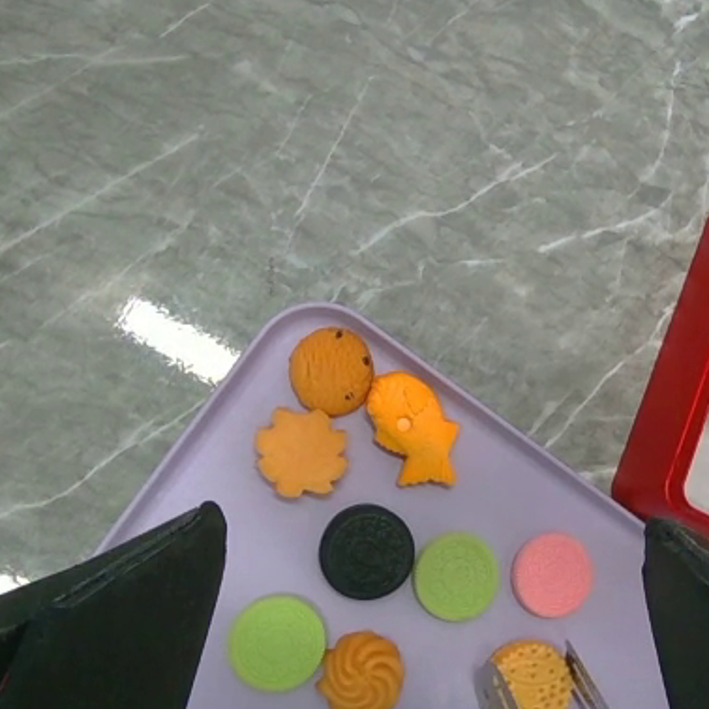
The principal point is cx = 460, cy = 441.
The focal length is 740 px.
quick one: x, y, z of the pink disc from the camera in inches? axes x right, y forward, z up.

1.9, 15.2, -2.6

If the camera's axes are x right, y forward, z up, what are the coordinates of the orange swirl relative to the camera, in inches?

-1.8, 13.6, -4.5

